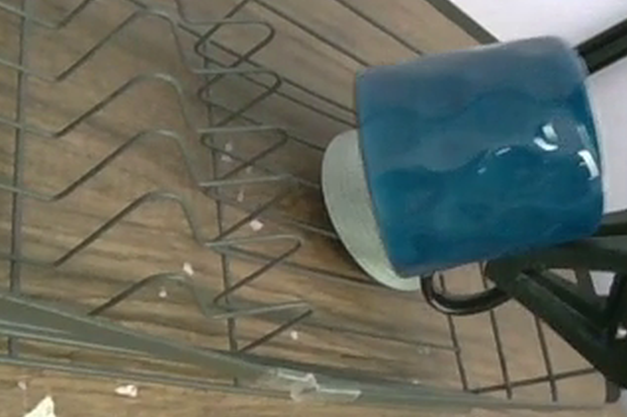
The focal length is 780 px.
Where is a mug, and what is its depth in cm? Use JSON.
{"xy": [481, 153], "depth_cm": 28.1}
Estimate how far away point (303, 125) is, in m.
0.516
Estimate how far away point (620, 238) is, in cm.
32.5
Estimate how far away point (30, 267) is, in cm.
32.1
